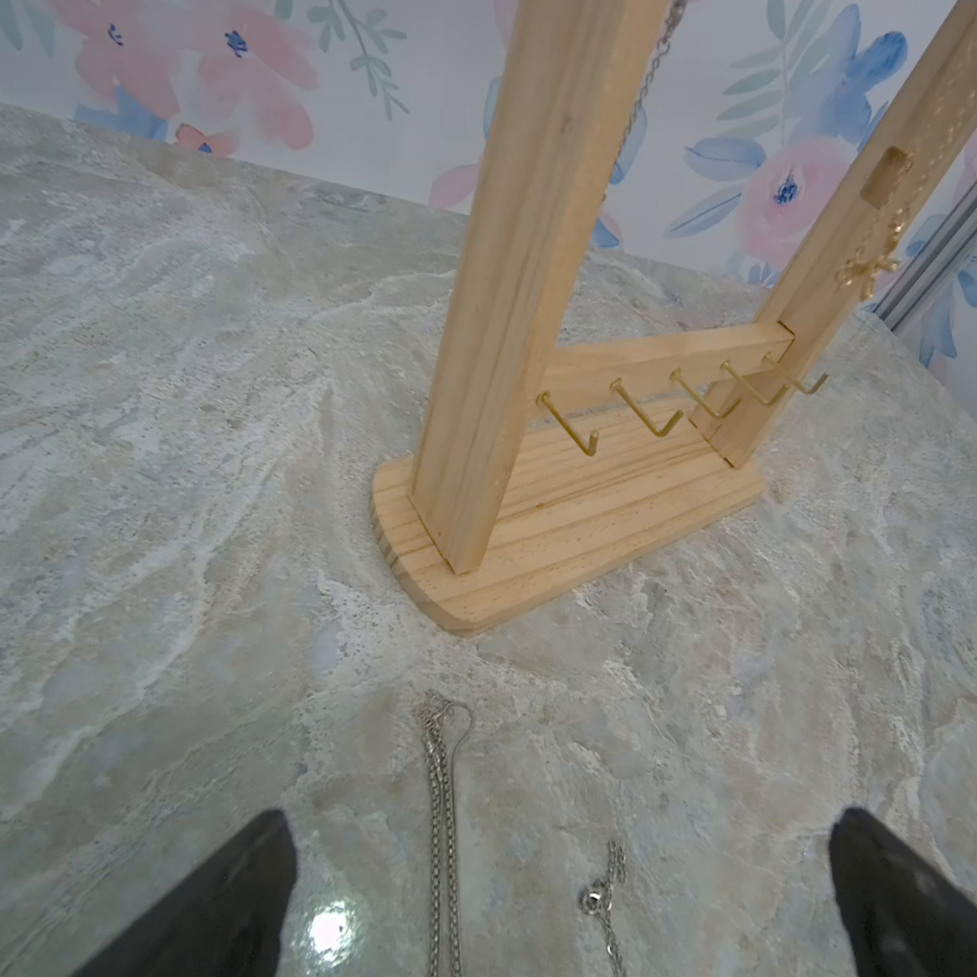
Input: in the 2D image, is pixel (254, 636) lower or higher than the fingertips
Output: higher
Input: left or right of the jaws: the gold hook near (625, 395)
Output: right
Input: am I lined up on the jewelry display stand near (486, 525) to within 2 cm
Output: no
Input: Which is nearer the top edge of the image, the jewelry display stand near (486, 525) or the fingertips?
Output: the jewelry display stand near (486, 525)
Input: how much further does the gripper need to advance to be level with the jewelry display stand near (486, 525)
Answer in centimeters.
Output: 13 cm
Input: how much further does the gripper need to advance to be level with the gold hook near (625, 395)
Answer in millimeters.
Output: 177 mm
